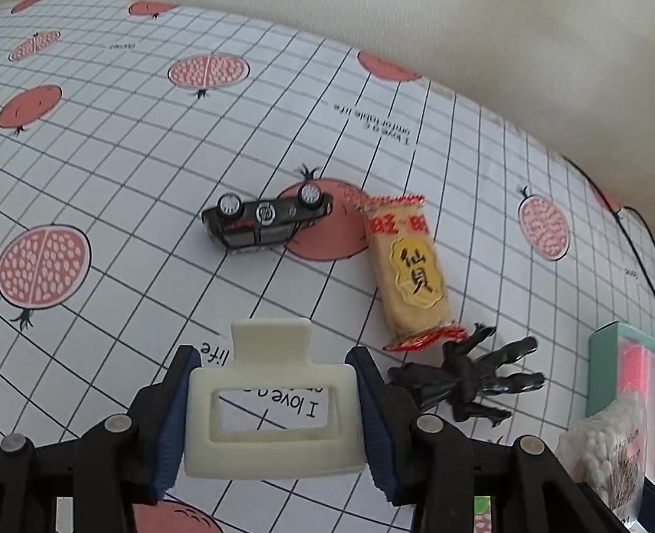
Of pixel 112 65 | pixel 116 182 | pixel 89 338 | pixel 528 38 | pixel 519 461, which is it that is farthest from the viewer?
pixel 528 38

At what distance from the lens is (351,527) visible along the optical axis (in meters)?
0.153

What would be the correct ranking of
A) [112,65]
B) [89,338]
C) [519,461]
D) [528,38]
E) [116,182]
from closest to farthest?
[519,461] → [89,338] → [116,182] → [112,65] → [528,38]

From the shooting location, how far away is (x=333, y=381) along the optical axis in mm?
103

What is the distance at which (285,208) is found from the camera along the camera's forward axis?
0.191m

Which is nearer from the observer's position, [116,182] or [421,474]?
[421,474]

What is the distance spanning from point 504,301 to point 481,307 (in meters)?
0.023

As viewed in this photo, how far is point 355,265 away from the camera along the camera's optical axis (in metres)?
0.220

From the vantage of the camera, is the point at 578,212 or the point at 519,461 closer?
the point at 519,461

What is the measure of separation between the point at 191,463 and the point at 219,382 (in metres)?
0.026

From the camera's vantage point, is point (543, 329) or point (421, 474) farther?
point (543, 329)

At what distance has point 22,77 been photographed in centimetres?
24.0

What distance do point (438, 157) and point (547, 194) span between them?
0.413ft

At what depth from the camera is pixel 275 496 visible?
0.153 metres

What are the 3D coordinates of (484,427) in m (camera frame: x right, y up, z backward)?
(0.099, -0.097, -0.192)

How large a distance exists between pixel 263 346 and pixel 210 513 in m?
0.113

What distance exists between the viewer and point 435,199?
0.849 feet

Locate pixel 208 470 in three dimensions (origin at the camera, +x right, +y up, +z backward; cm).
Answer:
(-3.0, -5.5, -8.3)

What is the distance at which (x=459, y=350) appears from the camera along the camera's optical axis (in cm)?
18.6

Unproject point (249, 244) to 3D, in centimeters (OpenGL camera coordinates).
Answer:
(-4.1, 1.2, -18.9)

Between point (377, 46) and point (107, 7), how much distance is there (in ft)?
1.167

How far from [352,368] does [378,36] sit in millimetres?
413

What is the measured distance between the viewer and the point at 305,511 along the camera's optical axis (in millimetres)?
153
